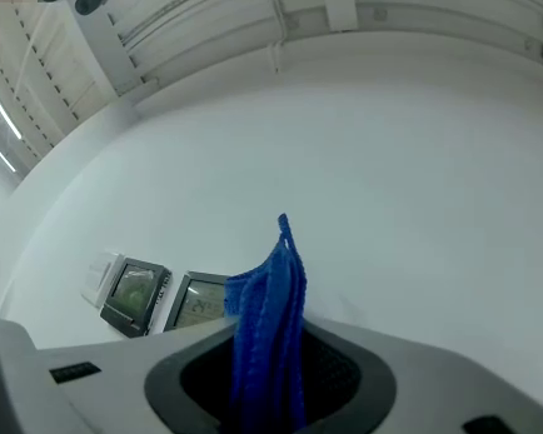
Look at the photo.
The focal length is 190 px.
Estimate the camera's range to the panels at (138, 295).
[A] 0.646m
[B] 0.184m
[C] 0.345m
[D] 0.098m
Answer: [B]
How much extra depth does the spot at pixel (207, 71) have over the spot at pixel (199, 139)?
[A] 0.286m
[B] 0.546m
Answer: [B]
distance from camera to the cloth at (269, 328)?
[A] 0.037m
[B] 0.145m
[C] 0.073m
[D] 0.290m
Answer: [C]
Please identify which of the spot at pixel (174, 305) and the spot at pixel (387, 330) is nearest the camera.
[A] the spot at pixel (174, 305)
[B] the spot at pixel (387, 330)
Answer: [B]
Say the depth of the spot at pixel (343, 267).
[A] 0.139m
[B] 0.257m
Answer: [A]
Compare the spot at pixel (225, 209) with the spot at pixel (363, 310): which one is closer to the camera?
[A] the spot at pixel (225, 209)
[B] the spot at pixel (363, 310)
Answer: [B]
